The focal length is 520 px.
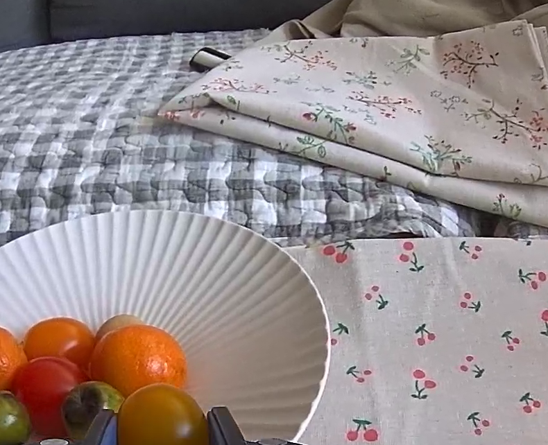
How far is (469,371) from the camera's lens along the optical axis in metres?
0.246

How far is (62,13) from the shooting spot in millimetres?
776

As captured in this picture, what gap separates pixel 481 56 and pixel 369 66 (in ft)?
0.357

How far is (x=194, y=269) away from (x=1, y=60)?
0.621m

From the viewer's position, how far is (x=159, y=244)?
29.8cm

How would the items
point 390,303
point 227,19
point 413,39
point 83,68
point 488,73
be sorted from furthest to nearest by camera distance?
point 227,19 > point 83,68 > point 413,39 > point 488,73 > point 390,303

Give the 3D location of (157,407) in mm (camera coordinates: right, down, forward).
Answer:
(-29, 48, 125)

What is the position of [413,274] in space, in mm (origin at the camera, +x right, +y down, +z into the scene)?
(81, 28, 291)

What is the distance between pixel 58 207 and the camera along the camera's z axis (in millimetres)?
338

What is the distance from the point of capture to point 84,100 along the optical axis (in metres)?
0.454

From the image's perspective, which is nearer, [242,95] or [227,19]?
[242,95]

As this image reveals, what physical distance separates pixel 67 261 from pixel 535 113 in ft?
1.183

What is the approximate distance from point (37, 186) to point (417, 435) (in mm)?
297

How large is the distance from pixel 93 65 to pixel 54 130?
25.0 cm

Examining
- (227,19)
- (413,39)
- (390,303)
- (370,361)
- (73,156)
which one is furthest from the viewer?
(227,19)

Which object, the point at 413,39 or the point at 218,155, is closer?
the point at 218,155

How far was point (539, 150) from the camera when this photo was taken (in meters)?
0.342

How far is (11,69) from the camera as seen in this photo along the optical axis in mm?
652

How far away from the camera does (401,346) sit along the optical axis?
265 mm

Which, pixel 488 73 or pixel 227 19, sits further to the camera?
pixel 227 19

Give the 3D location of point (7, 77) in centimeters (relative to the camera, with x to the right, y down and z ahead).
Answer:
(-34.1, -20.5, 60.6)

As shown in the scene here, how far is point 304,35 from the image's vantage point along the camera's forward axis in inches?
25.04

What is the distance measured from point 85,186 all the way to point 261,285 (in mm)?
160
